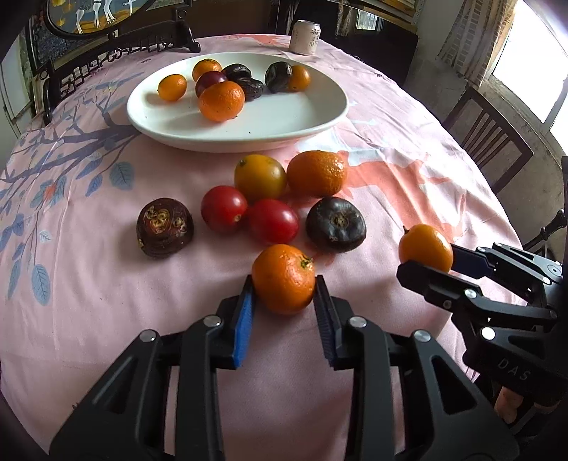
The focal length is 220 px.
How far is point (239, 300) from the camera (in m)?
0.095
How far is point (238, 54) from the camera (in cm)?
26.3
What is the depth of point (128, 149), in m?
0.170
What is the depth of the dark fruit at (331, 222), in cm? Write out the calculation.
Actual span: about 3.9 cm
Edges: (315, 203), (355, 248)
Span in the image = sqrt((355 - 315)^2 + (248 - 203)^2) = 60 px
Distance = focal length * actual span / span in the image = 220 * 3.9 / 60 = 14.3 cm
